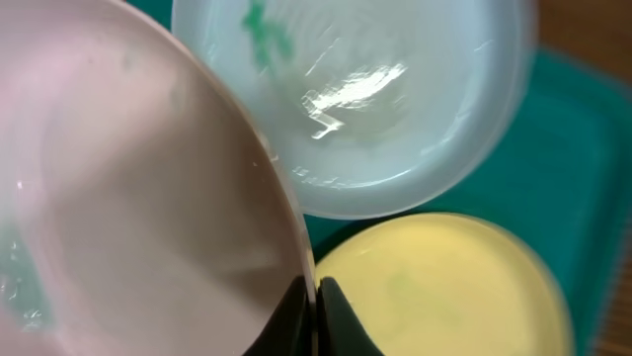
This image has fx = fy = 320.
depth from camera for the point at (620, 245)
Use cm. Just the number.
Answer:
21.5
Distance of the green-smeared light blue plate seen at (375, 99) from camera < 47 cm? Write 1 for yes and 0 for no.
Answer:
1
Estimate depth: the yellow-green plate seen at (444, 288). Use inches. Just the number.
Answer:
8.0
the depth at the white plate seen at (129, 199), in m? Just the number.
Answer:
0.105
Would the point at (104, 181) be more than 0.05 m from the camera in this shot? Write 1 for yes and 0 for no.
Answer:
1
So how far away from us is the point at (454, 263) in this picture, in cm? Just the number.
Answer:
20.4
